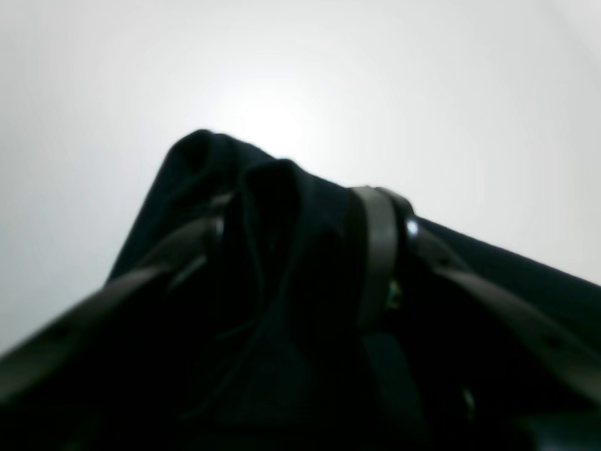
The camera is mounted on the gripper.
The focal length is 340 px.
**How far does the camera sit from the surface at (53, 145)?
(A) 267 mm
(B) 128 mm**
B

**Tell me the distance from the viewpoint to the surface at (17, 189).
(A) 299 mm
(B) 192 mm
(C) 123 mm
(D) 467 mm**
C

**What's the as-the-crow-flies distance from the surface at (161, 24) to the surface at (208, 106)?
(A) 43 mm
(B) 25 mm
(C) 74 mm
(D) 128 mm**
A

